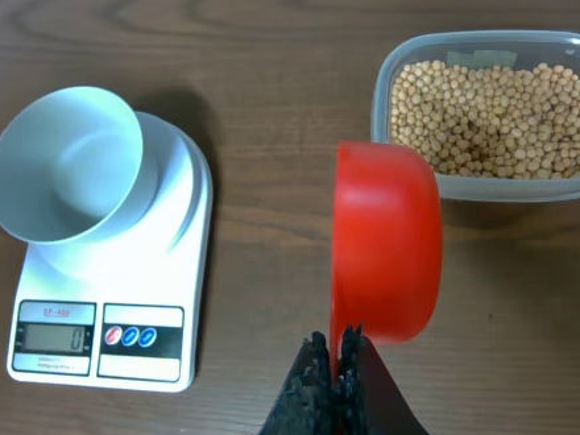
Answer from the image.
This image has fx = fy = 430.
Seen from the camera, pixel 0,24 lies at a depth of 491 millimeters.
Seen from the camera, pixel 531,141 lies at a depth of 280 millimeters.
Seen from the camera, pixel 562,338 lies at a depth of 284 millimeters.
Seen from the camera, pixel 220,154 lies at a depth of 385 millimeters.
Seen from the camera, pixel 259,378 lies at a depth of 322 millimeters.
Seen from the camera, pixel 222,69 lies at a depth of 413 millimeters.
